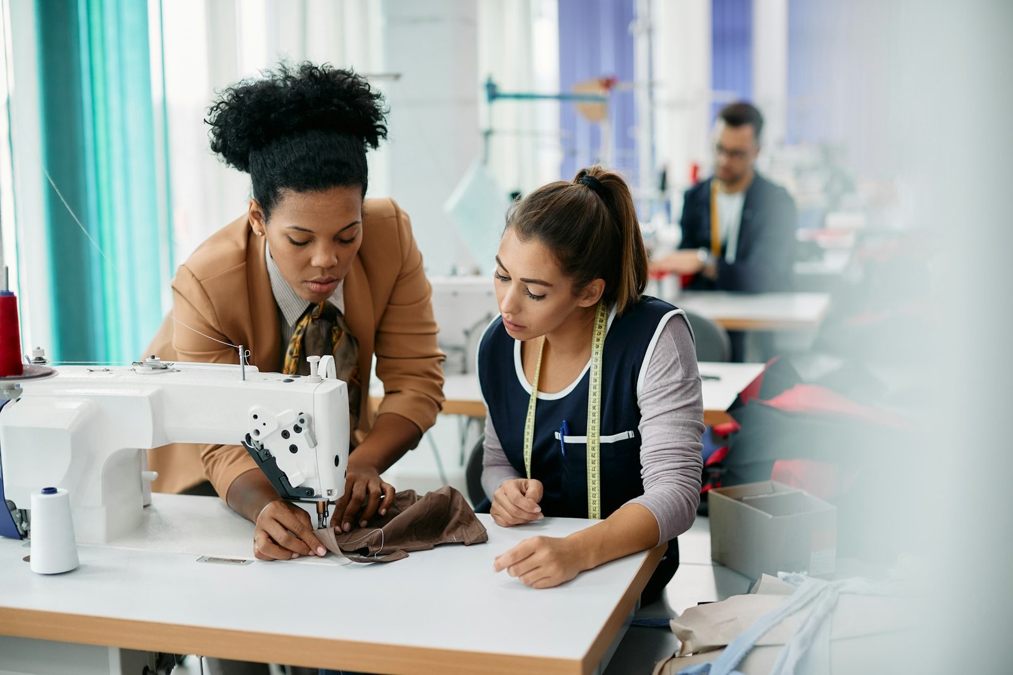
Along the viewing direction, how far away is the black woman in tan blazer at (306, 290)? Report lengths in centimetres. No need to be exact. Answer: 205 centimetres
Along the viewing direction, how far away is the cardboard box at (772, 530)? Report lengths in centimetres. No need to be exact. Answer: 200 centimetres
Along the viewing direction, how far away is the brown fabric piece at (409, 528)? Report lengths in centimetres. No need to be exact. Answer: 187 centimetres
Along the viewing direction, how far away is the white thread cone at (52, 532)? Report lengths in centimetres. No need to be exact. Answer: 177 centimetres
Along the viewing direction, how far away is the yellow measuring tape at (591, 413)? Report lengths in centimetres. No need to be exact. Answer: 205 centimetres
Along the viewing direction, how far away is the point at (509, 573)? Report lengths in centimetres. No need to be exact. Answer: 173 centimetres
